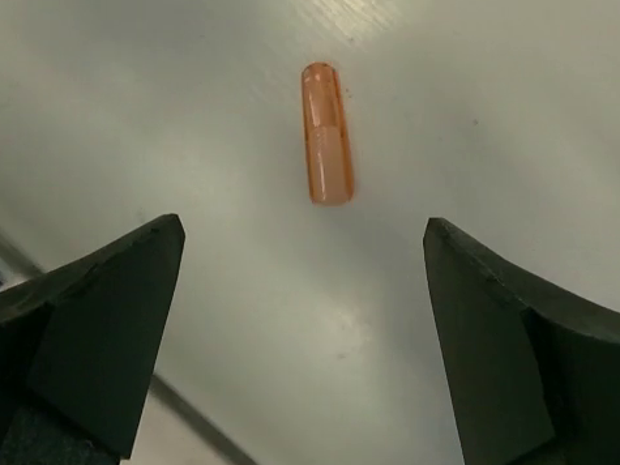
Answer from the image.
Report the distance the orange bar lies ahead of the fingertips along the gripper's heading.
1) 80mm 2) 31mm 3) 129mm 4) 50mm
3
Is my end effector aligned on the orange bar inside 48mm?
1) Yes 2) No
2
